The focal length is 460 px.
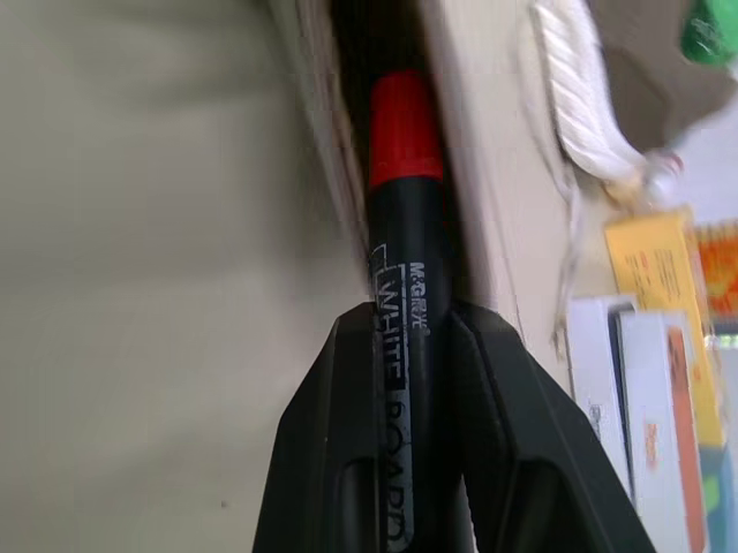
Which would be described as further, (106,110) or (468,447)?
(106,110)

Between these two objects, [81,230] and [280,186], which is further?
[280,186]

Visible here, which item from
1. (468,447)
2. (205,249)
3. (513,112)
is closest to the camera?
(468,447)

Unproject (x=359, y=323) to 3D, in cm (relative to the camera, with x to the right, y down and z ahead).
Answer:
(-0.1, 0.9, 8.5)

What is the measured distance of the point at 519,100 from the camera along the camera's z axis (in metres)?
0.32

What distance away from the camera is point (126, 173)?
0.398ft

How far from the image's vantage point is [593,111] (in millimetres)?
333

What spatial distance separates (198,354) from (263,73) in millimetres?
98

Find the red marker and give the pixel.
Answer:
(405, 151)

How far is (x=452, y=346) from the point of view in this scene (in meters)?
0.09

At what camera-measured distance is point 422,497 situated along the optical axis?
77 millimetres

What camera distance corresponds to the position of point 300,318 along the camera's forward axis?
158 millimetres

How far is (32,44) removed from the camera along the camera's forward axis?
0.357ft

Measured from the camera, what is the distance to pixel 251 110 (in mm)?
153

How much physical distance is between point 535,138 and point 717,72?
0.12m

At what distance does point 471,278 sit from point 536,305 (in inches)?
8.72

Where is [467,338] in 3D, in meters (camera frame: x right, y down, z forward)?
(0.018, 0.011, 0.079)

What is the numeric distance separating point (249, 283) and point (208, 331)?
0.02m
